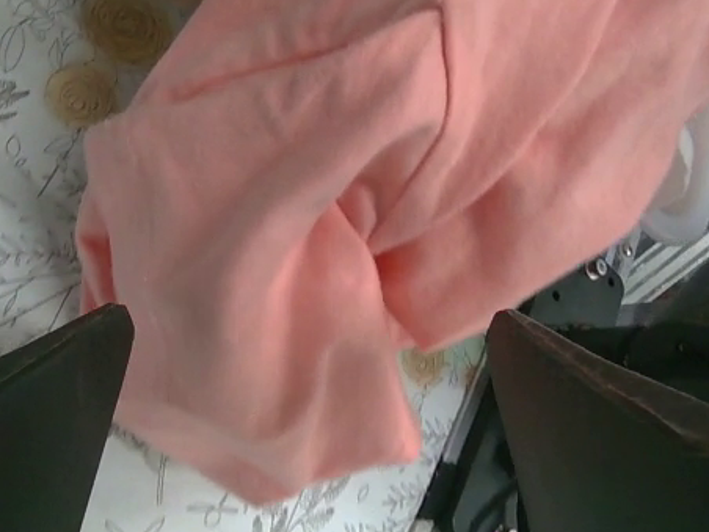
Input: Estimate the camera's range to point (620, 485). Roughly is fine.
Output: approx. 92 millimetres
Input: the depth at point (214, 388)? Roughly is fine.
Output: approx. 158 millimetres
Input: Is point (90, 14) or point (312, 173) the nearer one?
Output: point (312, 173)
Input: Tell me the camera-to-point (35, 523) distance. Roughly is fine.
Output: approx. 102 millimetres
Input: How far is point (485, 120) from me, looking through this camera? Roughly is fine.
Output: approx. 138 millimetres
